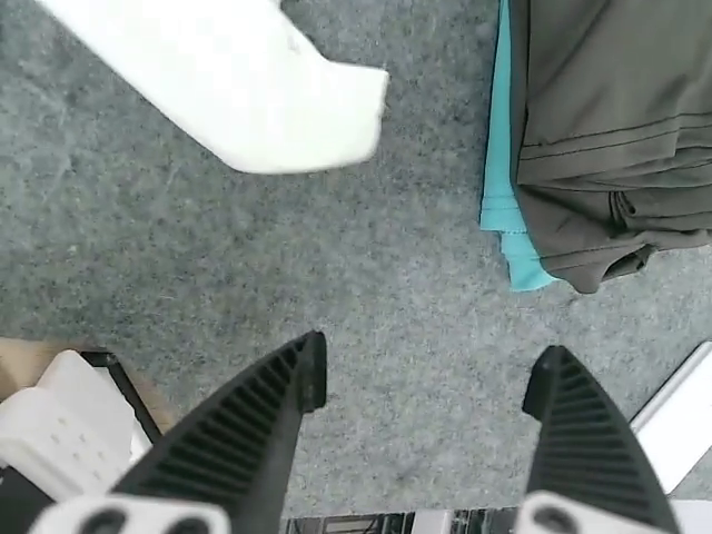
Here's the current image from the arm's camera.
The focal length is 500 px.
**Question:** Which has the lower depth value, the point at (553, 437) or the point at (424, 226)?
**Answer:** point at (553, 437)

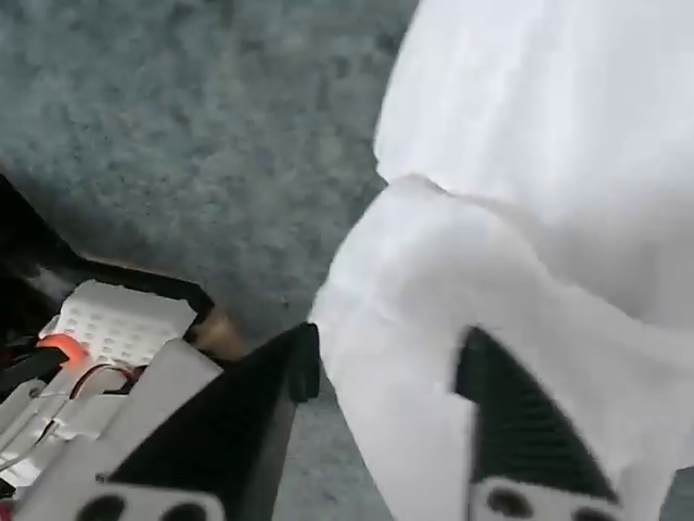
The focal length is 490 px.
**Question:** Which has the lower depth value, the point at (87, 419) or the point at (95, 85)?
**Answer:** point at (95, 85)

